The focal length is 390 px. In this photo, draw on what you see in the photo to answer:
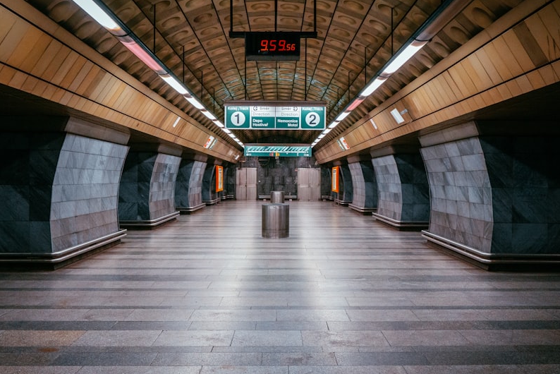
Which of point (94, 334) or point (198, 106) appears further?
point (198, 106)

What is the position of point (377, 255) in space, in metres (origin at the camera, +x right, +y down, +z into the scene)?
(2.25, 1.58, 9.15)

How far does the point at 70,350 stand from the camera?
12.9ft

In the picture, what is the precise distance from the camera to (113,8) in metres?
6.09

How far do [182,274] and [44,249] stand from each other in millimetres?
2748

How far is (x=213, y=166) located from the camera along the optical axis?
88.3 ft

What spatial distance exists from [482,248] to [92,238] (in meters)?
8.58

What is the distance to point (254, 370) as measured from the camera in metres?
3.55

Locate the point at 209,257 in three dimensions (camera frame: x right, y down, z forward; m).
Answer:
(-1.58, 1.57, 8.84)

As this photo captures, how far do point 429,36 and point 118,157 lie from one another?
8744 mm

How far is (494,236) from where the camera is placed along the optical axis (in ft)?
25.5

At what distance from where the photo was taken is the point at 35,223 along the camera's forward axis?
7470mm

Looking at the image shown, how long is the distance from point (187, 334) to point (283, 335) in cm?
106

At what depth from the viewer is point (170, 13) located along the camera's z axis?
7.15 m

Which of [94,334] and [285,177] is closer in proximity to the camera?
[94,334]

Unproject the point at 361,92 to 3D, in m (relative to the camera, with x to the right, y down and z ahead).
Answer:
(1.62, -1.88, 7.87)

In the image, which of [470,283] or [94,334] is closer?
[94,334]

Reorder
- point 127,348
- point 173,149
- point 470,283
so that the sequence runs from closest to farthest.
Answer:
point 127,348 < point 470,283 < point 173,149

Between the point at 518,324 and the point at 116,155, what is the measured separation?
9.59 m

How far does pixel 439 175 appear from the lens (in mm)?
10348

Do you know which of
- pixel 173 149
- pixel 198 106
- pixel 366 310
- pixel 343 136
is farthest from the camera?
pixel 343 136

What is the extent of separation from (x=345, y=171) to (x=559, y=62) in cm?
2113

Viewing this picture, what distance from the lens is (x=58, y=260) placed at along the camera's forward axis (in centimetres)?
741
